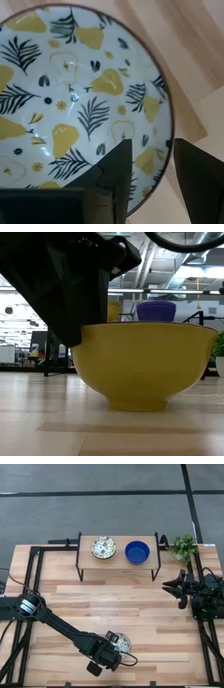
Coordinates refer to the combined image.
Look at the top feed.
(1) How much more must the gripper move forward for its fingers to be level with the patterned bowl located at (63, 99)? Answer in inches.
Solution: ~2.1 in.
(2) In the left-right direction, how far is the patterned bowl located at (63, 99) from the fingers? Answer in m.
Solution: Left 0.066 m.
